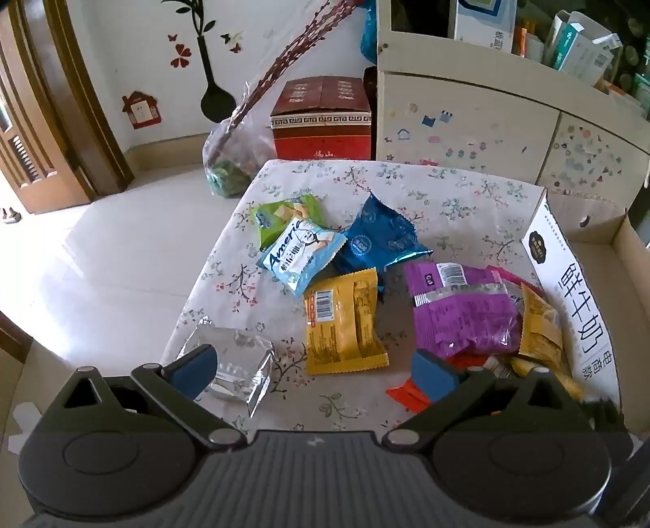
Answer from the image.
distance camera the spot at pixel (157, 252)
Measure in inches. A rough figure will do.
Answer:
30
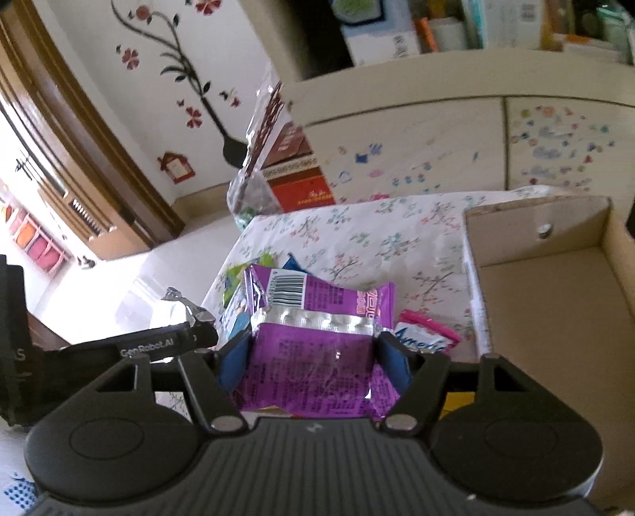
distance camera the spot at pixel (217, 162)
Measure in inches. A rough figure will do.
Answer:
41
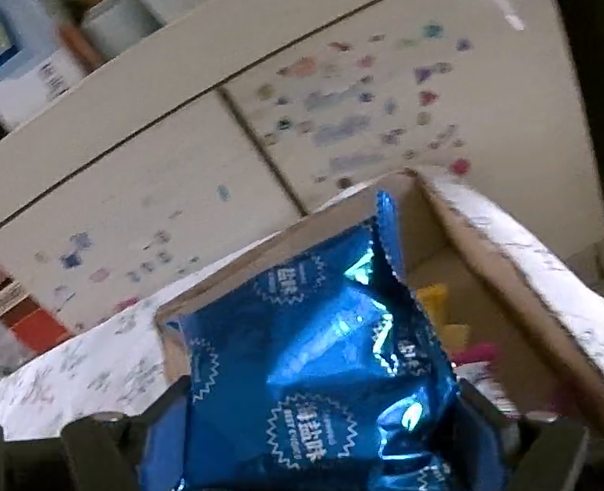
distance camera the spot at pixel (252, 346)
Measure in inches. A rough figure will do.
Answer:
5
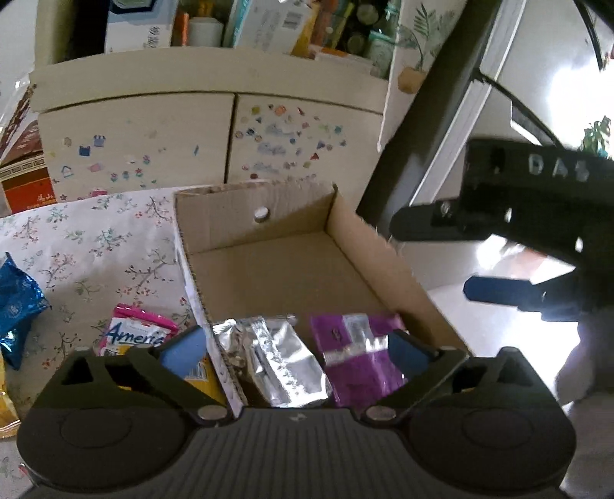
distance camera the spot at pixel (422, 103)
Measure in inches. A rough figure will do.
Answer:
17
